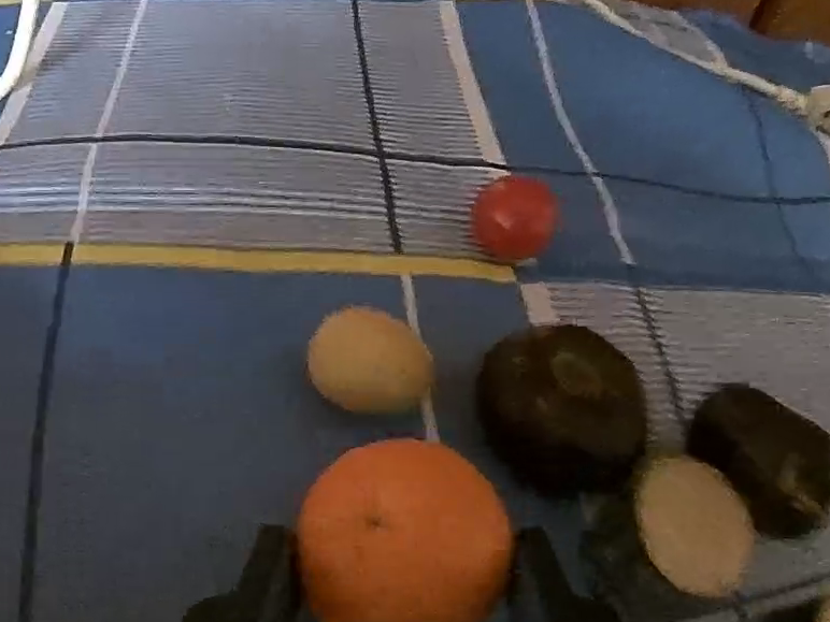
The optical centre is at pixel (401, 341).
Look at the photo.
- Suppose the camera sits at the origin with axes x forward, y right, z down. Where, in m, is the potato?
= (0.149, -0.007, -0.002)
